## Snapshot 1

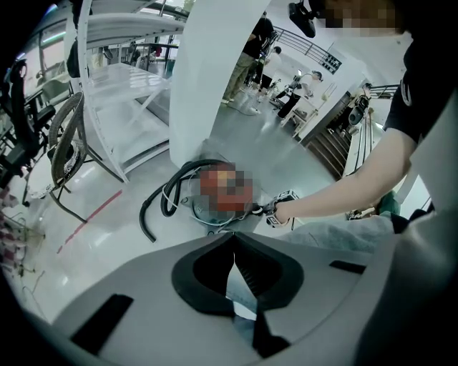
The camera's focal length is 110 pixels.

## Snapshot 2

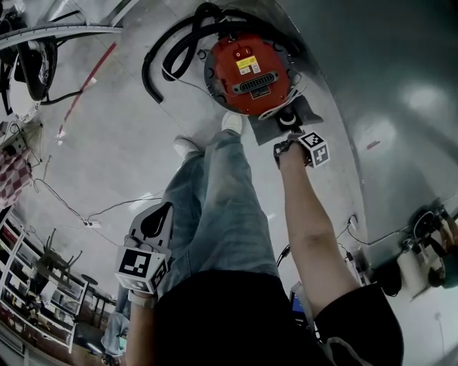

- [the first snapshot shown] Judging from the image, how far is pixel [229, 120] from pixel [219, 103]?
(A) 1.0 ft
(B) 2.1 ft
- (B)
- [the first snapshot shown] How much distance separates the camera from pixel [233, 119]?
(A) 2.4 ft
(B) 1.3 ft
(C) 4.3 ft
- (C)
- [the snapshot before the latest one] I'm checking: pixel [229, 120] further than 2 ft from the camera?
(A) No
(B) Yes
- (B)
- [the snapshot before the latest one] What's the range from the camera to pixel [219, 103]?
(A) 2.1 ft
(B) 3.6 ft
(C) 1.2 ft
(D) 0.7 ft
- (A)
